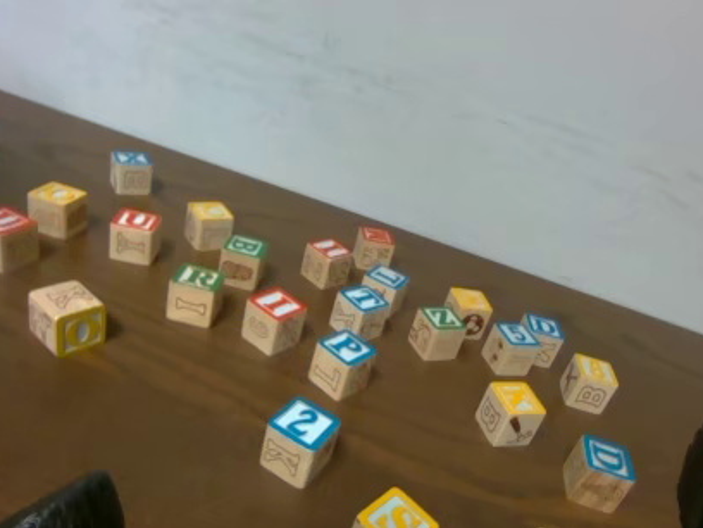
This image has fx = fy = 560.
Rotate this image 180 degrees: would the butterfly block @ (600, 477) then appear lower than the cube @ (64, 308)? No.
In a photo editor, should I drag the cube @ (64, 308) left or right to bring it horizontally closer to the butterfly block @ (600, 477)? Right.
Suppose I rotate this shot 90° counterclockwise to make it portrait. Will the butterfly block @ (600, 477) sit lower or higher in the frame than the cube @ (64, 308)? Higher.
